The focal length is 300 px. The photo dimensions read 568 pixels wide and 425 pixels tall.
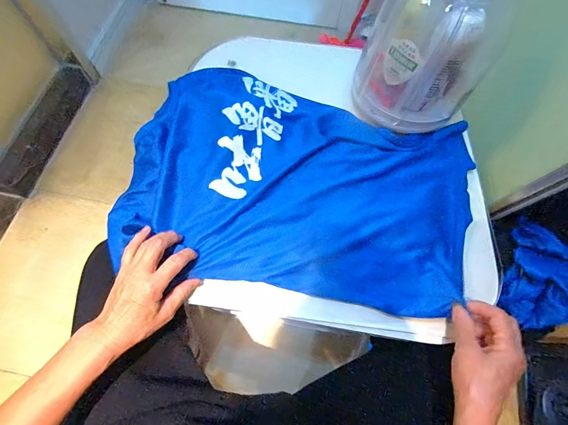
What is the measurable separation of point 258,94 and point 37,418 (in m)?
0.479

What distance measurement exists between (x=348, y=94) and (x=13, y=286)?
1027 mm

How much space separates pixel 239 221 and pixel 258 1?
3.797 feet

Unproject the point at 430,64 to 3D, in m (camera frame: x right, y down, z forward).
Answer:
(0.194, -0.197, 0.396)

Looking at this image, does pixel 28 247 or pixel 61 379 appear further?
pixel 28 247

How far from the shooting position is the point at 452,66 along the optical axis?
0.403 metres

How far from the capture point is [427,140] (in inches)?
18.91

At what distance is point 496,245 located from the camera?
0.452m

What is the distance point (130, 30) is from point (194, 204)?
0.950 meters

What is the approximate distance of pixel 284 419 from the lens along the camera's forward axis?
44.6 cm

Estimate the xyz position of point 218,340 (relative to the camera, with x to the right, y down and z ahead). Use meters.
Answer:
(-0.172, 0.335, 0.791)

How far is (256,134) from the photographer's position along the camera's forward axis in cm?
46.0

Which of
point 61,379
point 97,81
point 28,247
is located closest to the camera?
point 61,379

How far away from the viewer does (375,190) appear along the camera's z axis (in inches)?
17.62

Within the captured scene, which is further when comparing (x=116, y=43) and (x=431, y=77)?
(x=116, y=43)

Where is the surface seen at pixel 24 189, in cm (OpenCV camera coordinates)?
(-78.7, -7.0, 87.9)

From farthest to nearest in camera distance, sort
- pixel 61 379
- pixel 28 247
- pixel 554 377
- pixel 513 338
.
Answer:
pixel 28 247
pixel 554 377
pixel 513 338
pixel 61 379

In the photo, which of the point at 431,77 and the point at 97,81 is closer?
the point at 431,77

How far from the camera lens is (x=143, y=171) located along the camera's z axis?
431 millimetres

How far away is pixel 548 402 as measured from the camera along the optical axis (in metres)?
0.456

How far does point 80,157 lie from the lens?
896 millimetres

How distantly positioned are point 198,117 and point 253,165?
4.33 inches

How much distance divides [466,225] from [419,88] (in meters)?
0.212
